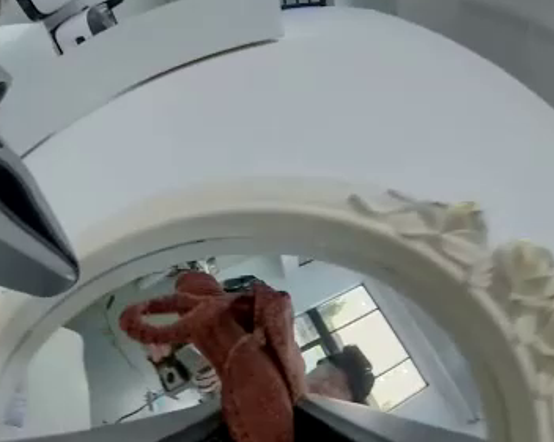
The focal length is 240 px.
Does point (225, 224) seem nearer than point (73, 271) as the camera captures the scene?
No

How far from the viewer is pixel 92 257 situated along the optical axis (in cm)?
20.4

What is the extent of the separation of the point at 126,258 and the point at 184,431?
0.683 feet

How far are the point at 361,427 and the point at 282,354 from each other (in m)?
0.040

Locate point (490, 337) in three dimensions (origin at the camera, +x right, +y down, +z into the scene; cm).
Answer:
(14.5, 7.0, 11.5)

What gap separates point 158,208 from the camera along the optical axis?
22.2 centimetres

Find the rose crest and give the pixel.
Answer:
(531, 305)

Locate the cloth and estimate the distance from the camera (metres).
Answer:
(257,401), 0.070 metres

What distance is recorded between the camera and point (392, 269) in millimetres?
173

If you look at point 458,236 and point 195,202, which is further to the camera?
point 195,202

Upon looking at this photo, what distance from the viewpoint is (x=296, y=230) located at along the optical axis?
19.8cm

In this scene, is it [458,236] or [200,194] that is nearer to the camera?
[458,236]

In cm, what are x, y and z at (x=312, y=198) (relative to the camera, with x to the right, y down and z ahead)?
(2.9, -1.9, 19.9)

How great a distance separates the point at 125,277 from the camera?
22.6 cm

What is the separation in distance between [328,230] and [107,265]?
21.9 centimetres

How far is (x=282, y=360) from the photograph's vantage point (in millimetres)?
83

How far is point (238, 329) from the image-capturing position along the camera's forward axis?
0.296 ft

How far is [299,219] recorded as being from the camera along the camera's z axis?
194 millimetres

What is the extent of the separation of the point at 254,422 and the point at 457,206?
0.624 feet
